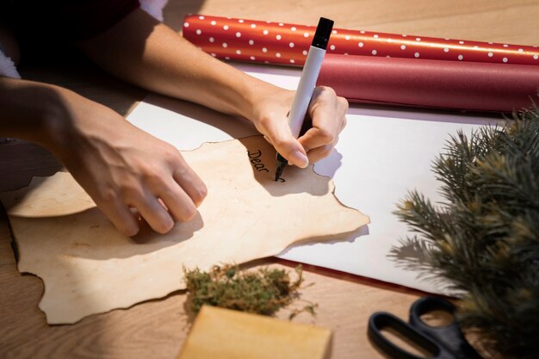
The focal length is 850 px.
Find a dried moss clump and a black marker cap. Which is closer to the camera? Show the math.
Dried moss clump: pixel (244, 289), depth ≈ 54.6 cm
Black marker cap: pixel (323, 33), depth ≈ 61.1 cm
Depths: 54.6 < 61.1
Closer to the camera: dried moss clump
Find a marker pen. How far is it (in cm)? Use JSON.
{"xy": [306, 83], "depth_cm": 63.6}
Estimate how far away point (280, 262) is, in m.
0.588
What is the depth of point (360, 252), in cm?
59.5
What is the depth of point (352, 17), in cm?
87.4
